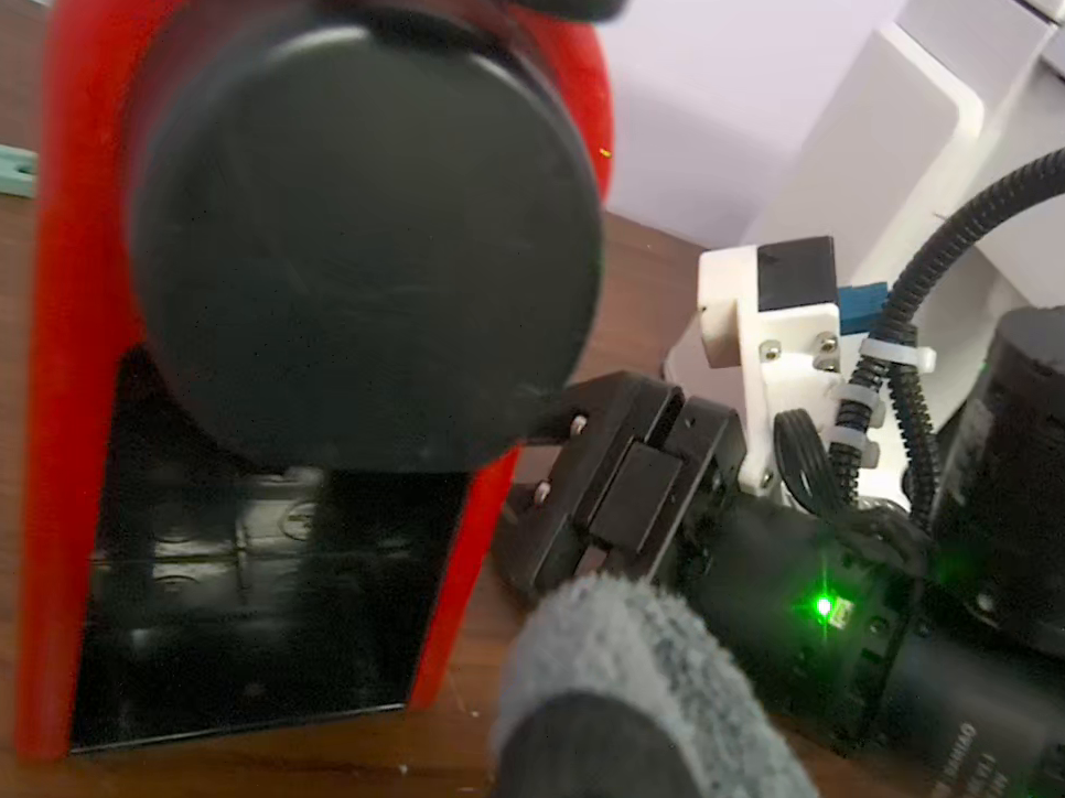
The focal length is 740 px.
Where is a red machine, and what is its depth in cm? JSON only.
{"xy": [330, 147], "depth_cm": 8.1}
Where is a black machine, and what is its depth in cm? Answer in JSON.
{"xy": [1064, 638], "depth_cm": 14.8}
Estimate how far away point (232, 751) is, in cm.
20.2
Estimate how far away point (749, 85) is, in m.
0.54
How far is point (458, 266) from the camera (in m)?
0.09
